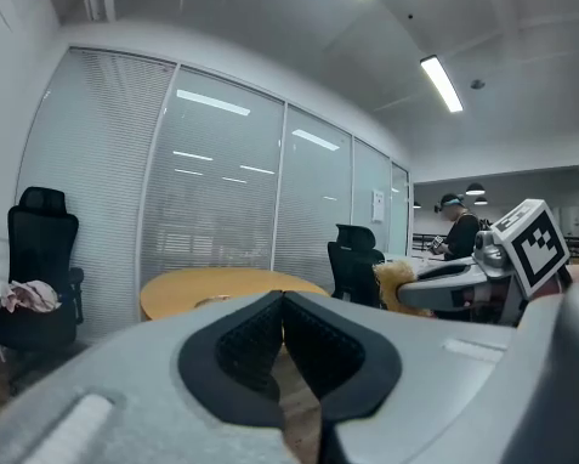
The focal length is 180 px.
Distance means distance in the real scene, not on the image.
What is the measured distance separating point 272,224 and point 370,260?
0.904 meters

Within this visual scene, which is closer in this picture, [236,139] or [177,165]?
[177,165]

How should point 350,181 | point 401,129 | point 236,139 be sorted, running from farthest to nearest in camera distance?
point 401,129, point 350,181, point 236,139

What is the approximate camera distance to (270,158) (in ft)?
5.304

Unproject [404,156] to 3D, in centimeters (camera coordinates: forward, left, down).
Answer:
(330.5, -246.8, -152.3)

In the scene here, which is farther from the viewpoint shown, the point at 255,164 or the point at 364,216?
the point at 364,216

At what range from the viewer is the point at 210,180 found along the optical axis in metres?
1.354

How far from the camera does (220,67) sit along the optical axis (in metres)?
1.226

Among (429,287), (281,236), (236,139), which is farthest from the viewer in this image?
(281,236)

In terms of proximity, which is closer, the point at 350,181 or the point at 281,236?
the point at 281,236

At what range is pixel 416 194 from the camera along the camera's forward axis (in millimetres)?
3673

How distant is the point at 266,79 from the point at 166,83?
1003 mm

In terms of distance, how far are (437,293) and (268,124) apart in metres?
1.826

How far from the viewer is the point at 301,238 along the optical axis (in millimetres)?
1887

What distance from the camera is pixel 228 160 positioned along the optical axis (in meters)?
1.414

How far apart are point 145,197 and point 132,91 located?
2.885 ft

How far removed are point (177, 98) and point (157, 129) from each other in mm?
331

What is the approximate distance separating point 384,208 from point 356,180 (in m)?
0.852

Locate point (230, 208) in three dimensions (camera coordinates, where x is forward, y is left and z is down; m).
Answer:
(1.468, 0.496, -0.191)

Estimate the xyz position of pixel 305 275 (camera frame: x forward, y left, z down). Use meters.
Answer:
(1.960, -0.168, 0.461)

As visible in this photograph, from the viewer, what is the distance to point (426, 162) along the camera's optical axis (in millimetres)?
3202

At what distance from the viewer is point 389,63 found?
184.9 centimetres

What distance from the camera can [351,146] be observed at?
7.413ft
